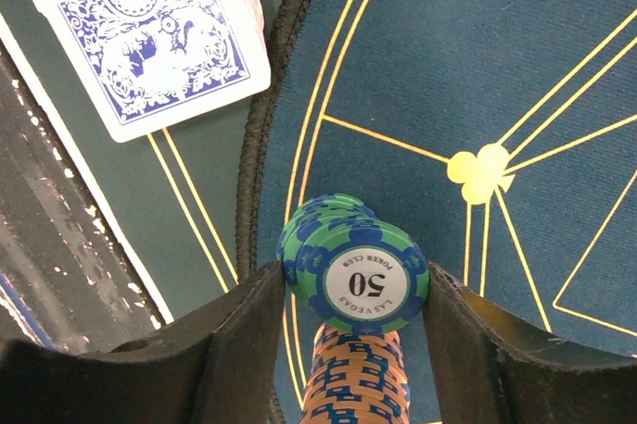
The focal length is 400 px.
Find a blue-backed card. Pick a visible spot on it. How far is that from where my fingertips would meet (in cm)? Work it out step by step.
Where the fingertips would meet: at (350, 292), depth ≈ 14.8 cm
Blue-backed card: at (167, 51), depth ≈ 13.2 cm
Ahead = object depth - fingertip depth = 13.2 - 14.8 = -1.6 cm
Right of the fingertips ≈ -6.1 cm
Down from the fingertips ≈ -8.3 cm
Straight-line distance = √(ahead² + right² + down²) = √((-1.6)² + (-6.1)² + (-8.3)²) = 10.4 cm
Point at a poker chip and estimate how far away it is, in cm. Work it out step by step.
Position in the image: (355, 266)
Edge pixels: (319, 315), (385, 222)
Size in the image = √((385 - 319)² + (315 - 222)²) = 114 px
Real size ≈ 3.8 cm
Depth = focal length · real size / size in the image = 400 · 3.8 / 114 = 13.3 cm
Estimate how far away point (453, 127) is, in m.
0.148
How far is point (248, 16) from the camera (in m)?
0.128
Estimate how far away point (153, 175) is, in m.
0.168
